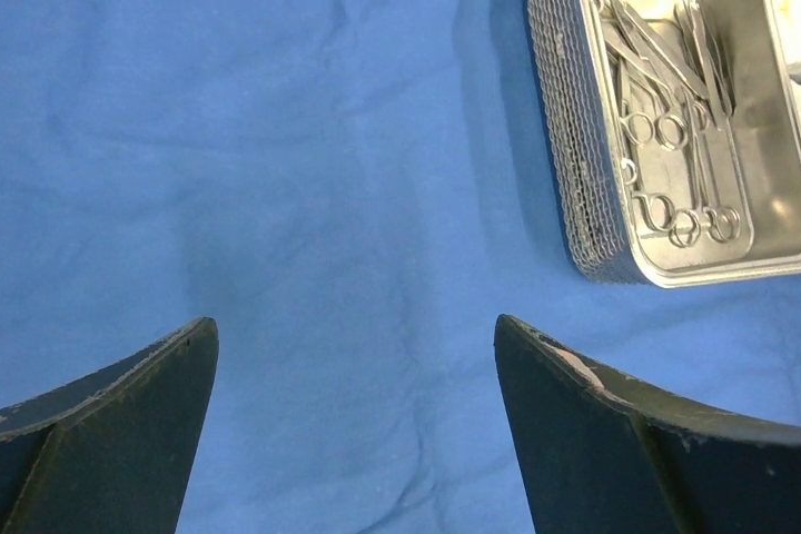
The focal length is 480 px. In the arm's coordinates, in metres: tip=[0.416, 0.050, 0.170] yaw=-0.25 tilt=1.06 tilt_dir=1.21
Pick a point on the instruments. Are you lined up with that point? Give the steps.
Instruments: at (674, 106)
Spot straight below the gripper: (312, 340)
Error right in the image: about 0.280 m
Error up in the image: about 0.178 m
Image right, in the arm's axes = (cos(yaw), sin(yaw)) = (cos(-0.25), sin(-0.25)) = (0.969, -0.247)
Image up, in the arm's axes = (-sin(yaw), cos(yaw)) = (0.247, 0.969)
Move = error right * image right + error up * image up = 0.280 * (0.969, -0.247) + 0.178 * (0.247, 0.969) = (0.315, 0.103) m
Goal = tip + move = (0.416, 0.050) + (0.315, 0.103) = (0.731, 0.153) m
Distance to move = sqrt(0.315^2 + 0.103^2) = 0.331 m
Lined up (within 0.02 m)? 0.331 >= 0.02, so no
